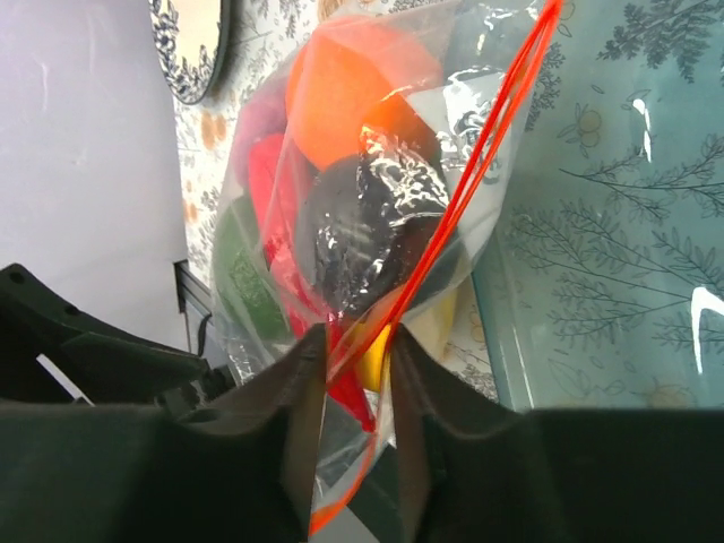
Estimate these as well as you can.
The surface at (200, 111) sits 54.9 centimeters from the camera.
From the viewpoint, the surface at (49, 278) is farther than the surface at (491, 345) by approximately 35.7 centimeters.
Between the surface at (626, 224) and the surface at (558, 298), the one more in the foreground is the surface at (626, 224).
Of the surface at (217, 49) and the surface at (31, 347), nearest the camera position is the surface at (31, 347).
The actual distance between the surface at (626, 224) and the surface at (49, 278) is close to 71.5 centimeters.
